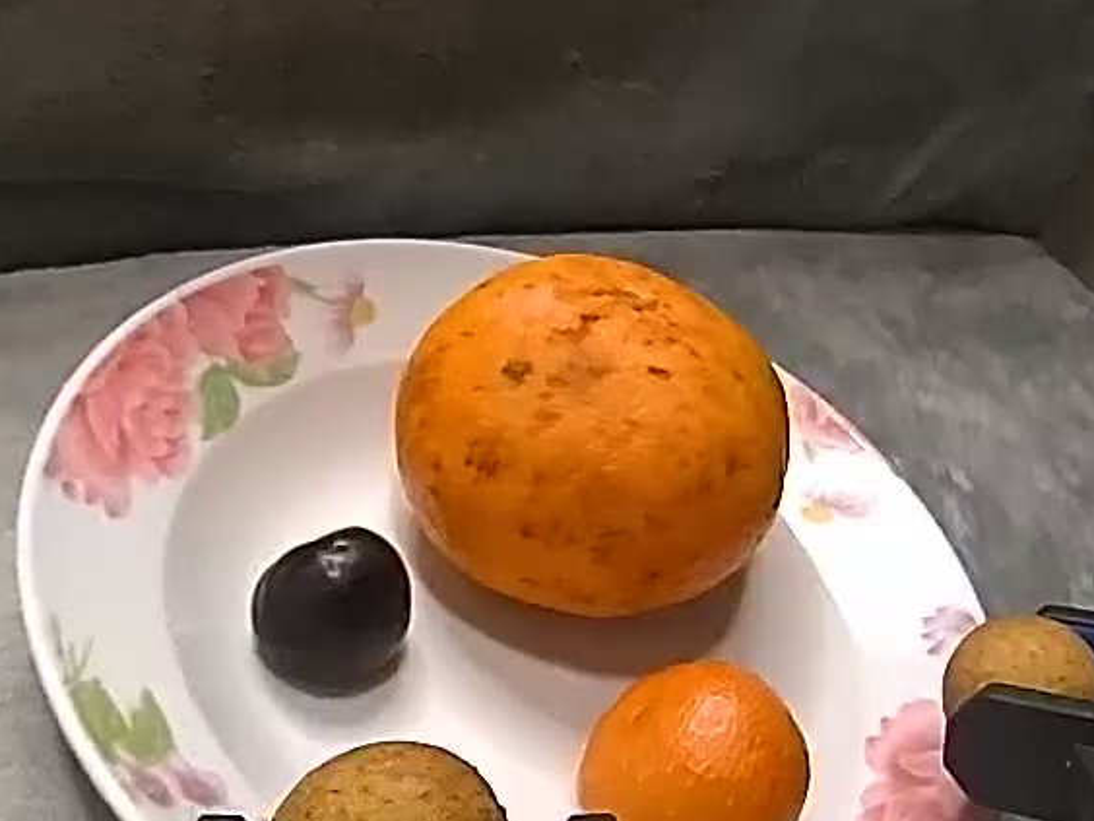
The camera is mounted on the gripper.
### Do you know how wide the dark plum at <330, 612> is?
2.7 centimetres wide.

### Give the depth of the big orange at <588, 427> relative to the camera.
Roughly 18.8 centimetres.

